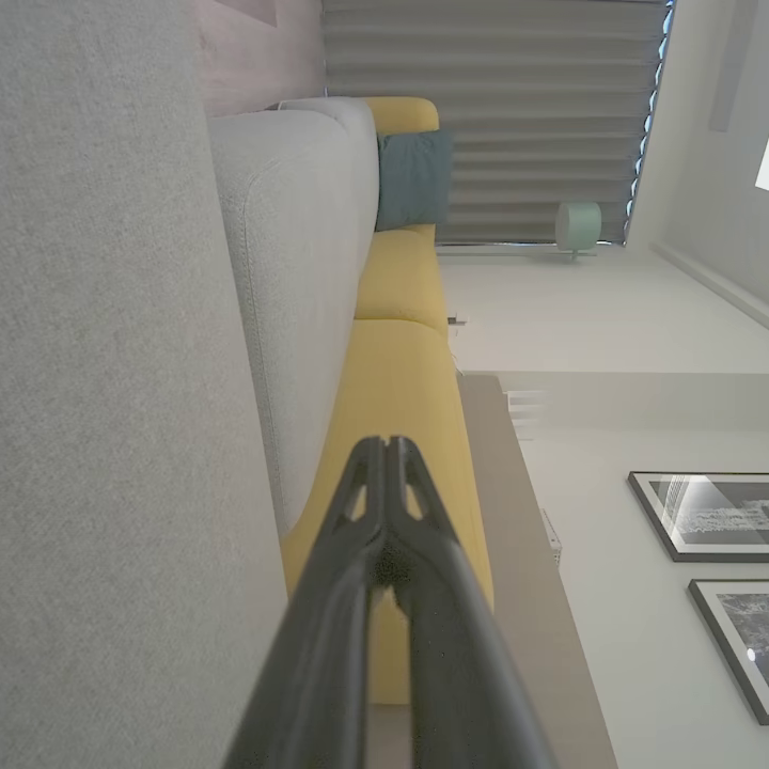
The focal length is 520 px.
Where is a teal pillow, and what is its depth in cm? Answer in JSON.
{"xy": [412, 153], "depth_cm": 258.6}
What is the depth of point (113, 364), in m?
0.23
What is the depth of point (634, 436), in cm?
218.6
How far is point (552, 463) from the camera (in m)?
2.05
